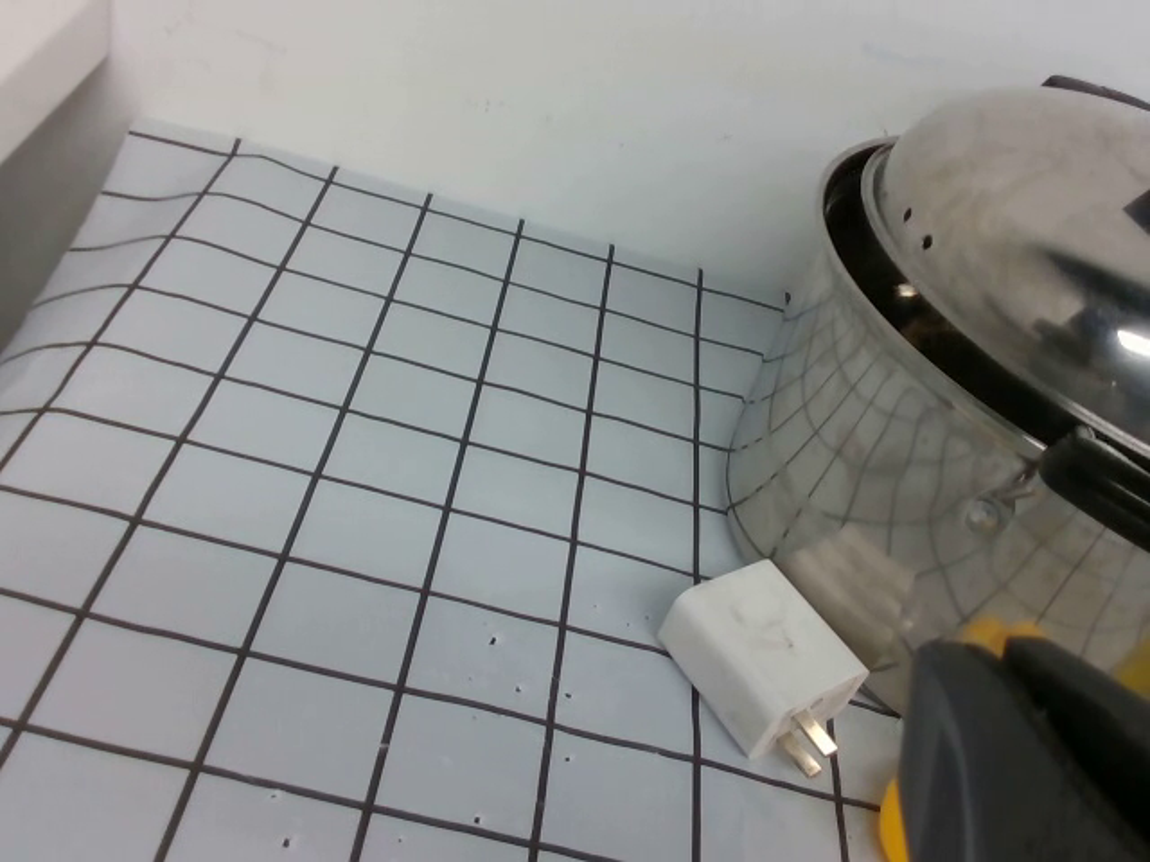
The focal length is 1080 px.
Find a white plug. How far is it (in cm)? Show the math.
Location: (764, 679)
Edges: (715, 714), (822, 620)
Size in pixels = √((822 − 715)² + (714 − 620)²) = 142 px
True size ≈ 5.0 cm
Depth = focal length × true size ÷ size in pixels = 1080 × 5.0 ÷ 142 = 38.0 cm
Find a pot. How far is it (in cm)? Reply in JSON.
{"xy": [899, 523], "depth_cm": 36.8}
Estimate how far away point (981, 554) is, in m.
0.350
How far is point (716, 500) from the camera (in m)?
0.468
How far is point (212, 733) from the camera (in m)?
0.326
